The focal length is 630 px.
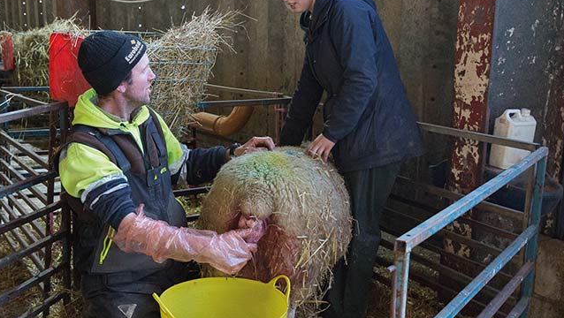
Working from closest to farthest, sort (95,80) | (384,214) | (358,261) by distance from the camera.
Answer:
(95,80)
(358,261)
(384,214)

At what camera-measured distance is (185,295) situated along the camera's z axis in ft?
9.64

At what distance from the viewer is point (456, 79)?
3652mm

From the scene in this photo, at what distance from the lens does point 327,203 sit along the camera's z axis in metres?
2.95

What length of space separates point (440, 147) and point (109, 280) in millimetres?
2312

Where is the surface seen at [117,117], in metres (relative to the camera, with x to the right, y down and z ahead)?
(-0.76, -0.19, 2.93)

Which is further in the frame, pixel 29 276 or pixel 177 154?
pixel 29 276

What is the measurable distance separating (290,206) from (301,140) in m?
1.20

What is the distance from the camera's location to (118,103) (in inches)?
117

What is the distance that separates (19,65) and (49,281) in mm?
4692

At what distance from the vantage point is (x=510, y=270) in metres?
3.64

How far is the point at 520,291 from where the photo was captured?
3.53m

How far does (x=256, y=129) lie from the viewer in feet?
20.1

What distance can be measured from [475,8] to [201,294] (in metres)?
2.10

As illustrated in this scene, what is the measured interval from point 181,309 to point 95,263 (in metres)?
0.46

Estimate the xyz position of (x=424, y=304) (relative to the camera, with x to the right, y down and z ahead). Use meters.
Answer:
(0.88, 0.89, 3.87)

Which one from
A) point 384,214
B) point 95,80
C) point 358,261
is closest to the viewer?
point 95,80

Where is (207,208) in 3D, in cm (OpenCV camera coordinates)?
(-35, 23, 295)

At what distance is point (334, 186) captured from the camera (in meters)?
3.09

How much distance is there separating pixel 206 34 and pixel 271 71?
162 centimetres

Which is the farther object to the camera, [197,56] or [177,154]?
[197,56]

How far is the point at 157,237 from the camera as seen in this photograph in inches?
101
